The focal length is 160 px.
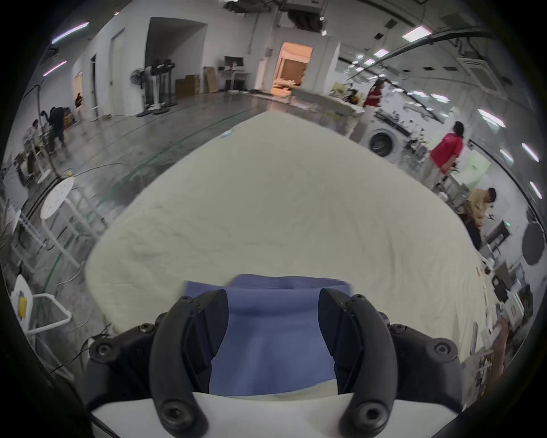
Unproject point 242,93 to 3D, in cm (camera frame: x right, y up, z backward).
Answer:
(-101.5, 409.7, -418.2)

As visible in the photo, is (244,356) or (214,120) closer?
(244,356)

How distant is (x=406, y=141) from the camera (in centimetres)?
144.5

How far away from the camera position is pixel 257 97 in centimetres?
410.7

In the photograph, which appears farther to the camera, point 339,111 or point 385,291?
point 339,111

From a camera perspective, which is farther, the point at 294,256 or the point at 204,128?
the point at 204,128

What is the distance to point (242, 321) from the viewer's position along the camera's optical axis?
7.10 inches

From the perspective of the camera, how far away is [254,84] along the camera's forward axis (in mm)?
4563

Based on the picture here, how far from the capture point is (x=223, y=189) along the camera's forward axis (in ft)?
1.072

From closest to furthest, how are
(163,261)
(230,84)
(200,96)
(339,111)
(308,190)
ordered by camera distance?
1. (163,261)
2. (308,190)
3. (339,111)
4. (200,96)
5. (230,84)

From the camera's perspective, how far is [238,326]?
0.577ft

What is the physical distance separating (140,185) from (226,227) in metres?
1.314

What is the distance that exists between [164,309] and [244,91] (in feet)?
20.325

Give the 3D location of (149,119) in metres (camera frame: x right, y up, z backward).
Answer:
(-2.227, 1.803, -1.954)

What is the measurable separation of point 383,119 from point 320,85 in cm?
507.1

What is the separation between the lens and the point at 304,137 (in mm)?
654

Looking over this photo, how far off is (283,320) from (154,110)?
13.038 feet

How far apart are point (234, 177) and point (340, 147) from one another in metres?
0.594

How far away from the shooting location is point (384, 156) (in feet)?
5.736

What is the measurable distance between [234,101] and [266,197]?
4.103 metres

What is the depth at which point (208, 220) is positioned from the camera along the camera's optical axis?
0.270 metres

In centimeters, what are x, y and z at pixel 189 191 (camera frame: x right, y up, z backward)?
(-17.5, 5.8, -30.1)

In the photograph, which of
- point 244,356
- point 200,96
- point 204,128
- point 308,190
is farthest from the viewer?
point 200,96
